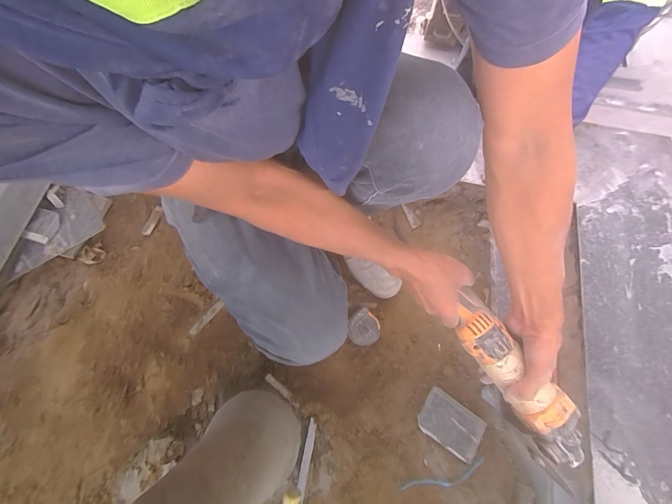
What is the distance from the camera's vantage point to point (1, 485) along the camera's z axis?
54.6 cm

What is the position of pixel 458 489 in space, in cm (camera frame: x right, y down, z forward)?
(23.4, 45.5, 56.6)

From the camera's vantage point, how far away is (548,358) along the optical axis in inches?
15.63

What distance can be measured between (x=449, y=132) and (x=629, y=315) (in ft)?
2.033

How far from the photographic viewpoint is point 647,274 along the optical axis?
1.962 ft

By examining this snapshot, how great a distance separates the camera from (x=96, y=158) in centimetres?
18.8

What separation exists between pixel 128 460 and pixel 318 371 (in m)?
0.365

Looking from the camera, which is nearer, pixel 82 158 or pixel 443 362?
pixel 82 158

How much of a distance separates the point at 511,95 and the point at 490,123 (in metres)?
0.035

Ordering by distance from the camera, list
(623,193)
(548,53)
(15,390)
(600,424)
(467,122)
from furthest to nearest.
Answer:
(623,193), (15,390), (600,424), (467,122), (548,53)

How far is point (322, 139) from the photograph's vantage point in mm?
263

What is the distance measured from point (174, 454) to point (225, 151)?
1.853ft

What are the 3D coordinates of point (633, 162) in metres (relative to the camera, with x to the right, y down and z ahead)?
(0.695, -0.209, 0.690)

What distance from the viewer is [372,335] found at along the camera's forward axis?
2.034 ft

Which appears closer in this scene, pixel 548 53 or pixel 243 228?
pixel 548 53

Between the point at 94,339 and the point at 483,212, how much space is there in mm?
948

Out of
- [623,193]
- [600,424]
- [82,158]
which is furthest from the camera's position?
[623,193]

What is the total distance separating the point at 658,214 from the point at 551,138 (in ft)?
2.035

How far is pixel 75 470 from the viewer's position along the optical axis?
540mm

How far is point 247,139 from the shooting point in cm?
20.2

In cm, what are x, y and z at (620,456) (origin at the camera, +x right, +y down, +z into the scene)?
(47.6, 34.2, 49.4)

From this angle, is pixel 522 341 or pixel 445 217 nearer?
pixel 522 341

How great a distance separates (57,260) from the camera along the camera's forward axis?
2.256 feet
